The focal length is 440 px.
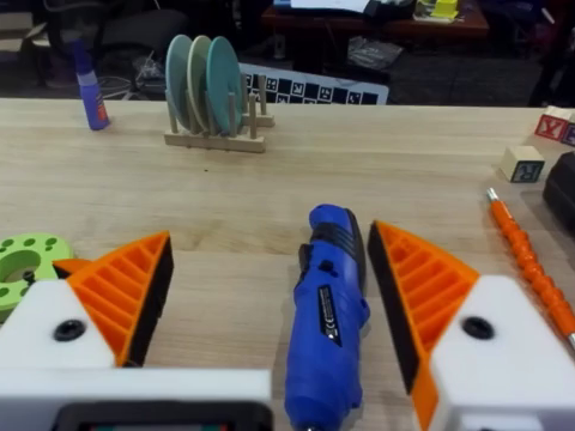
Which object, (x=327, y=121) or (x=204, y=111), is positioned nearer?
(x=204, y=111)

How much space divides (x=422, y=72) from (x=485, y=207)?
1752 millimetres

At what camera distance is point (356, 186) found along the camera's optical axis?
49.1 centimetres

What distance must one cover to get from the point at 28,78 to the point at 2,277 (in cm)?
303.7

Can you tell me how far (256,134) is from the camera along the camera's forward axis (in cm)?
53.2

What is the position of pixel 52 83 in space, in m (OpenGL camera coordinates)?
(-1.594, 0.899, -2.866)

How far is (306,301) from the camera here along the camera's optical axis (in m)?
0.314

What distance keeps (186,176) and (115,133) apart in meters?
0.148

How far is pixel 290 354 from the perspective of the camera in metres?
0.285

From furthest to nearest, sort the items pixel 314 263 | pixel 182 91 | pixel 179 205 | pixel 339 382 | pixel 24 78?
1. pixel 24 78
2. pixel 182 91
3. pixel 179 205
4. pixel 314 263
5. pixel 339 382

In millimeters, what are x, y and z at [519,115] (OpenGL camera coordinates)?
(324, 141, -632)

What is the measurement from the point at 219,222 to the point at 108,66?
270.4cm

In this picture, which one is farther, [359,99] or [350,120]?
[359,99]

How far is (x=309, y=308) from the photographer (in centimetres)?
30.8

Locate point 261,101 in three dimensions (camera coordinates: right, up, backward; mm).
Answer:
(-35, 154, -585)

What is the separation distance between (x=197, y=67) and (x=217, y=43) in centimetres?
3.6

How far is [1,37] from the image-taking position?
2785 mm

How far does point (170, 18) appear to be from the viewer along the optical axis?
213.0 cm

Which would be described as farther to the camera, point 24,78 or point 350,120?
point 24,78

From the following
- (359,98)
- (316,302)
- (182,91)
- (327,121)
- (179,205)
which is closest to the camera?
(316,302)

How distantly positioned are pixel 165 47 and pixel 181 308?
1.892m

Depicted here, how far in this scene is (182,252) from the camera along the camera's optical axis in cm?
40.4

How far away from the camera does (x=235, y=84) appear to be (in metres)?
0.530
